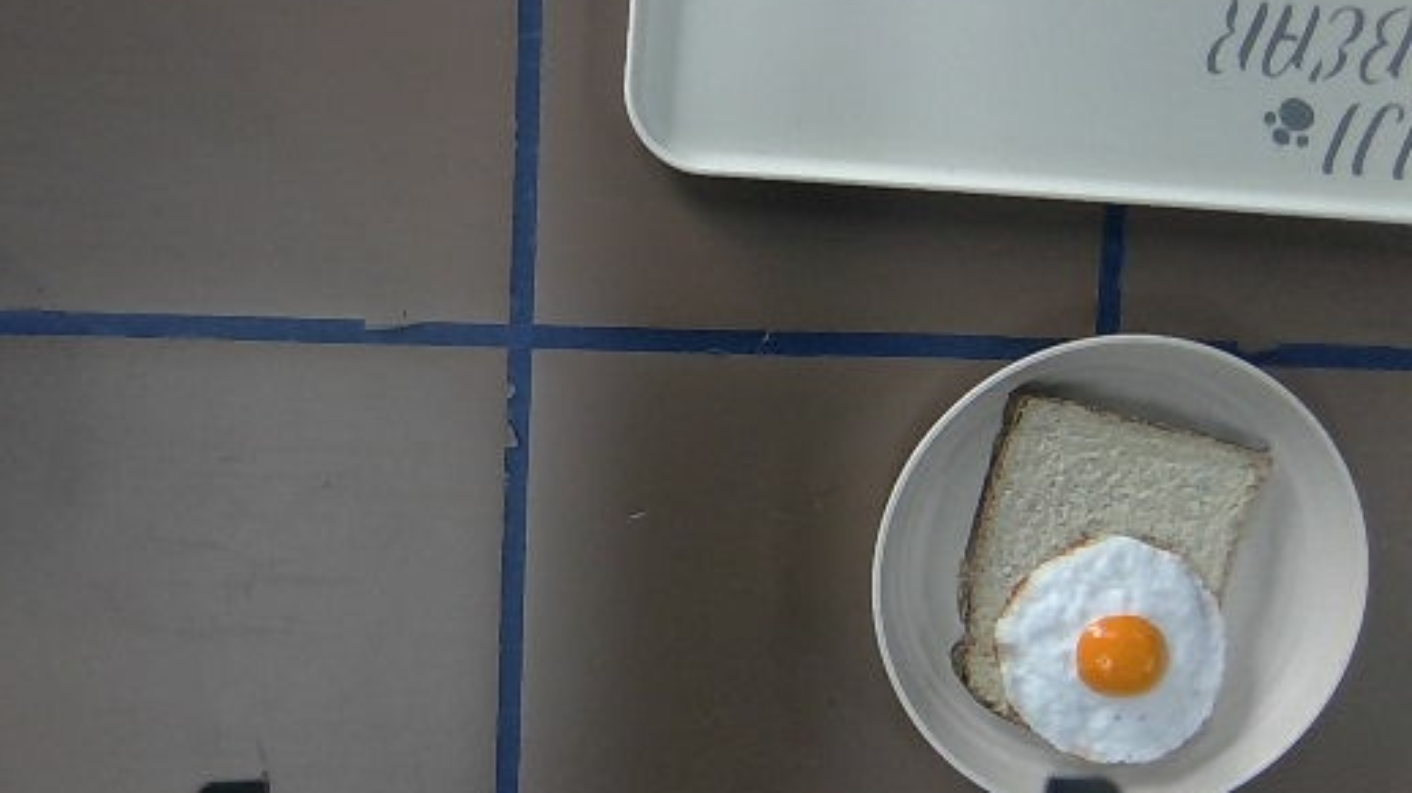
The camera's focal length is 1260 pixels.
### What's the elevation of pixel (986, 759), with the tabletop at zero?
2.0 cm

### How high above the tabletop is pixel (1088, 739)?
2.5 cm

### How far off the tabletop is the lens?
51.7 cm

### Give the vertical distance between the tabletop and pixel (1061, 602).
2.7 cm

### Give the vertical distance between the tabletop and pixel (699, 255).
0.0 cm

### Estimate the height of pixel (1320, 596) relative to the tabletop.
1.8 cm

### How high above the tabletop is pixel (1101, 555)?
2.6 cm

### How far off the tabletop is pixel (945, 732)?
2.1 cm

